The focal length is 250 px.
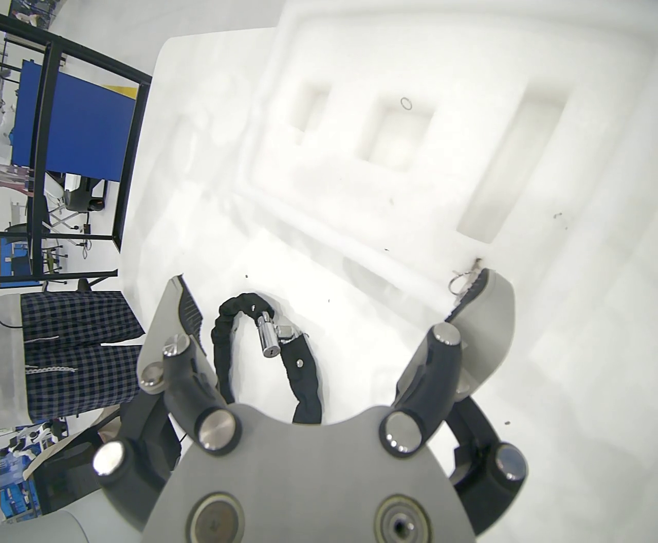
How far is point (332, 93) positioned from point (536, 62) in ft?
0.487

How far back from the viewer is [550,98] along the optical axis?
0.426ft

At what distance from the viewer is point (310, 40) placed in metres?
0.221

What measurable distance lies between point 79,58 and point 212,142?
633mm

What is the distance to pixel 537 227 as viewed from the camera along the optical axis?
0.133 metres

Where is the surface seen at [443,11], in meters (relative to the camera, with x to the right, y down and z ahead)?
(0.087, -0.172, 0.156)

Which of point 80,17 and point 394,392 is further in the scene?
point 80,17

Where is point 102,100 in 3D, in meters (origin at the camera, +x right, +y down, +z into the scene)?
(-1.258, -0.920, 1.349)

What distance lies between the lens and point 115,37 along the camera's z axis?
2.014 metres

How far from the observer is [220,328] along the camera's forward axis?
0.335m

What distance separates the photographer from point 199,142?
1.301 ft

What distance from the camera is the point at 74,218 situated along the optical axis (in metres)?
2.649

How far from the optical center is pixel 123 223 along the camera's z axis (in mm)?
1110

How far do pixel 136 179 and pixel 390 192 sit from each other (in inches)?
23.57

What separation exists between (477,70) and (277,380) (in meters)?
0.352

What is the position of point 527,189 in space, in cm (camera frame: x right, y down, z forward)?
(12.3, -4.0, 13.7)

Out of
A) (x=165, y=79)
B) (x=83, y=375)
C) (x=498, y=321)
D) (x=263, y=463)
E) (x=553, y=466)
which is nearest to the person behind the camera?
(x=263, y=463)

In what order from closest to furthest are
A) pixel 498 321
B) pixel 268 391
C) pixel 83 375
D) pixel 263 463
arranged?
pixel 263 463 < pixel 498 321 < pixel 268 391 < pixel 83 375

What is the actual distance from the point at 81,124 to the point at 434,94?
198.0 centimetres

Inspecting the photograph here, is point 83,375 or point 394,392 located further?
point 83,375

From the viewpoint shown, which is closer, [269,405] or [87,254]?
[269,405]

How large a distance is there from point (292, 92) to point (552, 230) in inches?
9.59

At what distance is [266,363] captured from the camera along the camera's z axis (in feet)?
1.037
